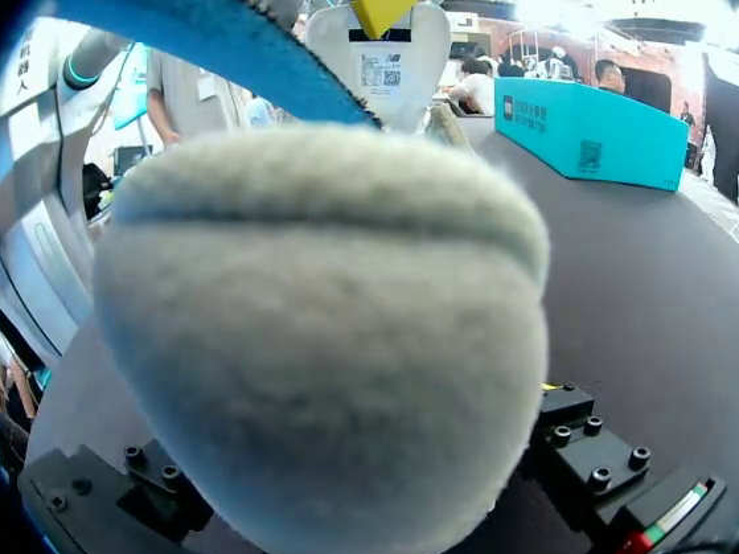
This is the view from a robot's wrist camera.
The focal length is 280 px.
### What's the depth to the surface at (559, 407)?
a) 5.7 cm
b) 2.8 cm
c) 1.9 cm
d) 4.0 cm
a) 5.7 cm

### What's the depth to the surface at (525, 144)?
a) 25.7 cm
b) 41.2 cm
b) 41.2 cm

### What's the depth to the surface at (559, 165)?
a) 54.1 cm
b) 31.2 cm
b) 31.2 cm

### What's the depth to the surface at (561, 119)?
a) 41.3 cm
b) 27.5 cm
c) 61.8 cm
b) 27.5 cm

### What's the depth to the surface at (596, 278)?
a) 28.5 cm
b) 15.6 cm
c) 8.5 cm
b) 15.6 cm

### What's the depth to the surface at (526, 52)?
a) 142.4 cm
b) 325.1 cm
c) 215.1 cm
b) 325.1 cm

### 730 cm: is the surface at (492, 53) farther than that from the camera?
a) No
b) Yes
a) No

